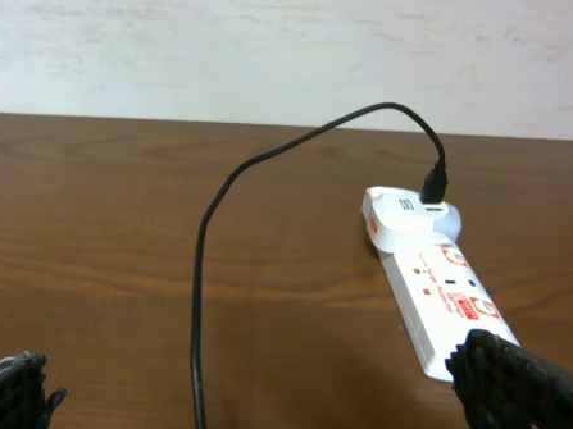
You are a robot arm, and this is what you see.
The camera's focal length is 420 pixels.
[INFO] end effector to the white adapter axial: 168 mm
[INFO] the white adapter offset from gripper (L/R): right: 141 mm
